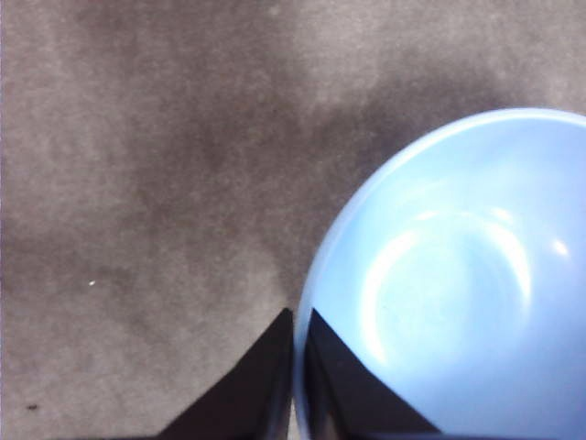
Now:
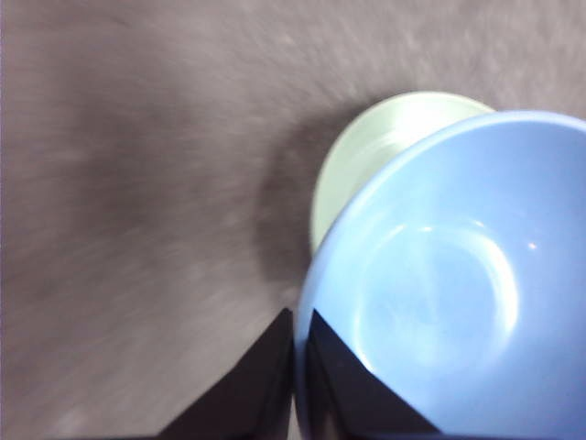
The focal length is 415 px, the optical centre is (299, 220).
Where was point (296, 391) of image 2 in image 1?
on the gripper
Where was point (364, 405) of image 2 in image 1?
on the gripper
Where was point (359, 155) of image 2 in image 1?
out of view
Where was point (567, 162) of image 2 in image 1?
out of view
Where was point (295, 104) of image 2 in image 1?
out of view
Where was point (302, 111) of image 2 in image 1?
out of view
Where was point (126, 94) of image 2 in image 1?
out of view
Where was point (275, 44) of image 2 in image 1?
out of view
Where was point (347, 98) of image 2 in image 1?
out of view
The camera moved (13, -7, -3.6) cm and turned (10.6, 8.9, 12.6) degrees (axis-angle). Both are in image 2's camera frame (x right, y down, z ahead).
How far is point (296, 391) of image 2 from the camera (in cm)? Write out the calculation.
In image 1: it moves with the camera, so can't triangulate
Depth by eye ≈ 10.3 cm
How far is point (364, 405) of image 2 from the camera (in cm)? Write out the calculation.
In image 1: it moves with the camera, so can't triangulate
Depth by eye ≈ 7.4 cm
